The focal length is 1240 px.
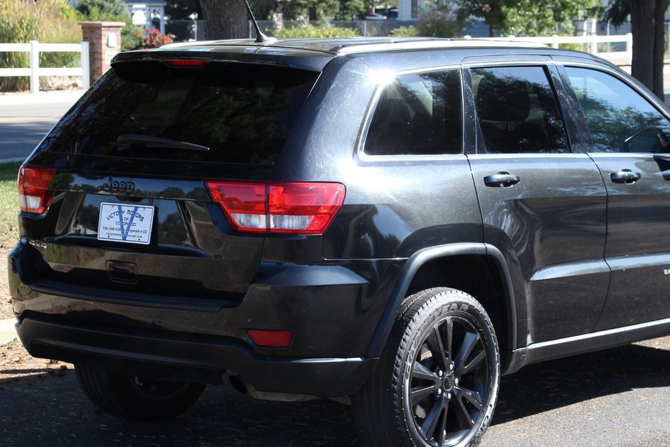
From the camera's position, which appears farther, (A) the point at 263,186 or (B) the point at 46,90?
(B) the point at 46,90

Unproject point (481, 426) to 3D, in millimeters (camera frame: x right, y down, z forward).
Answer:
(651, 900, 5461)

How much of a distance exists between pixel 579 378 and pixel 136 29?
1543 inches

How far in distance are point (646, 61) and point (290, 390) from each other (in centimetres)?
1760

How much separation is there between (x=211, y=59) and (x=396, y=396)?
5.29 ft

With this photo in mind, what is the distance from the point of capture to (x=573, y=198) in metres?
5.82

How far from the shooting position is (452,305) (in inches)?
206

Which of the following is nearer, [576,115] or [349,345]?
[349,345]

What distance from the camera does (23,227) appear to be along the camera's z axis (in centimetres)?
554

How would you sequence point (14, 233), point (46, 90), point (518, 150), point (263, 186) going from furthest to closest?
point (46, 90) > point (14, 233) > point (518, 150) > point (263, 186)

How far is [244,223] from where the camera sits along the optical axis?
4821 millimetres

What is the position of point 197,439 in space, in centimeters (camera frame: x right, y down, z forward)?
(-64, 101, 582)

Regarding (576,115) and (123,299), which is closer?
(123,299)

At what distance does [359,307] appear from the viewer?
4.91 metres

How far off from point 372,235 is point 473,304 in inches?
26.1

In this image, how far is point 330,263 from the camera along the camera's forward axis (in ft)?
15.9

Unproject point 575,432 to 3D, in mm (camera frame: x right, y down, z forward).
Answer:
(1153, 1006, 5892)

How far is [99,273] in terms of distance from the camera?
520 cm

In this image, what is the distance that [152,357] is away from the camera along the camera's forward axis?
197 inches

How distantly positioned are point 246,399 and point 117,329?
1.54 meters

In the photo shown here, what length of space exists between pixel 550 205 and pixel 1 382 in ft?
10.4

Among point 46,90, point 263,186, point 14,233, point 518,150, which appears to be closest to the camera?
point 263,186

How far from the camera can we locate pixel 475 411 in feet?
18.0
